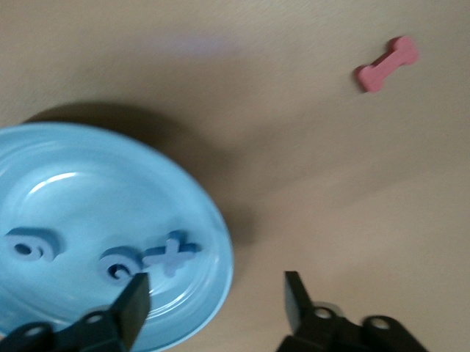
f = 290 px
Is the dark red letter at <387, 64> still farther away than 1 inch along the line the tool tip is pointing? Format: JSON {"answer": false}
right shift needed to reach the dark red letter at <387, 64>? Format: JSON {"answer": true}
